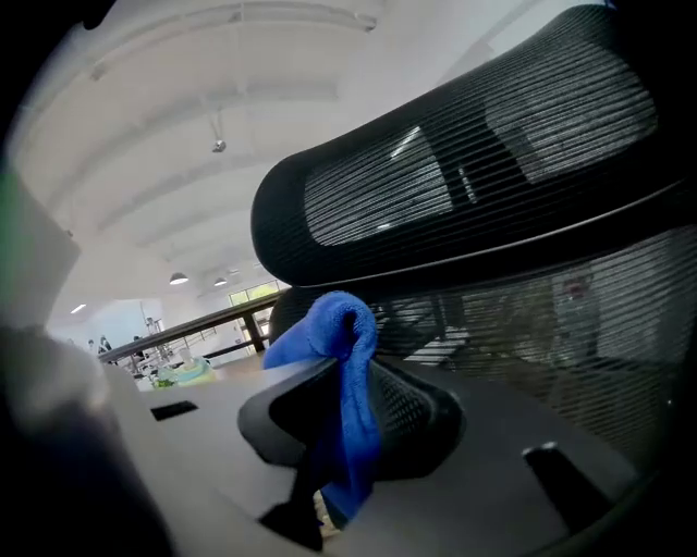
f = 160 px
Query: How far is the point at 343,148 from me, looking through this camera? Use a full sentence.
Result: The z-distance from the camera to the point at 343,148 is 11.1 centimeters.
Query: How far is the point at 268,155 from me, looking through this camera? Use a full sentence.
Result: The z-distance from the camera to the point at 268,155 is 255.9 centimeters.
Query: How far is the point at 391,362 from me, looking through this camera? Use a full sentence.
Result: The z-distance from the camera to the point at 391,362 is 8.9 centimeters.
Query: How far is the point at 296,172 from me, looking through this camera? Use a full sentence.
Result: The z-distance from the camera to the point at 296,172 is 12.2 centimeters.
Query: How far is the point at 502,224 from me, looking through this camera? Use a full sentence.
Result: The z-distance from the camera to the point at 502,224 is 6.5 centimeters.
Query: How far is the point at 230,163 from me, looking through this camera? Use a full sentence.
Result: The z-distance from the camera to the point at 230,163 is 232.1 centimeters.
